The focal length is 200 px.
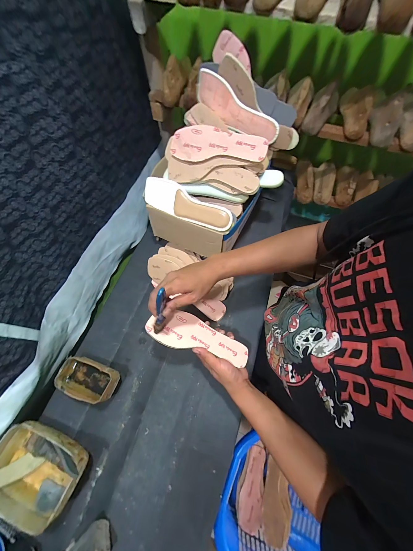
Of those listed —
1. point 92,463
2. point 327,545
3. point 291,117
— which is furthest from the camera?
point 291,117

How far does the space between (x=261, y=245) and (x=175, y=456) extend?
1.697ft

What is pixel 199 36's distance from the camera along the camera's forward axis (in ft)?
1.917

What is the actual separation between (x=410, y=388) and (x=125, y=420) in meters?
0.594

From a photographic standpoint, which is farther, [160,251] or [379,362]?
[160,251]

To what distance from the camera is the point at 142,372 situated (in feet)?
1.849

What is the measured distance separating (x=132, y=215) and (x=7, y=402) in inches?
29.35

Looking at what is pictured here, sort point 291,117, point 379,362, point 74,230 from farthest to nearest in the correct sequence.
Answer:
point 74,230
point 291,117
point 379,362

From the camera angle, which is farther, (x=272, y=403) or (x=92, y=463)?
(x=92, y=463)

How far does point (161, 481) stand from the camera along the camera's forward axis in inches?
17.69

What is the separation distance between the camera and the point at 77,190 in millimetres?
612

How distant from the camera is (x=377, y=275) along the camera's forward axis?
0.217 metres

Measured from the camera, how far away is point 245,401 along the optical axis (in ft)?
1.353

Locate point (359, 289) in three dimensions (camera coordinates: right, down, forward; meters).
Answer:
(0.177, 0.017, 0.233)

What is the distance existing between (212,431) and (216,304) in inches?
12.34

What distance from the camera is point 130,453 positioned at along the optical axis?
472 mm

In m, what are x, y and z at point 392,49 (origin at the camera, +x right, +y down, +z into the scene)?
(0.559, -0.679, 0.605)

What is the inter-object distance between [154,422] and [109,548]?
0.671 ft

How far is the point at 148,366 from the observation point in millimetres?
566

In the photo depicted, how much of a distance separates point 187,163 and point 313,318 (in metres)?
0.463

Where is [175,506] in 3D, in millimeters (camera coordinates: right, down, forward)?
(-66, 496, 433)

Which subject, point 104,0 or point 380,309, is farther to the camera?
point 104,0

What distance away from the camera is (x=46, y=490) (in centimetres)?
42.4
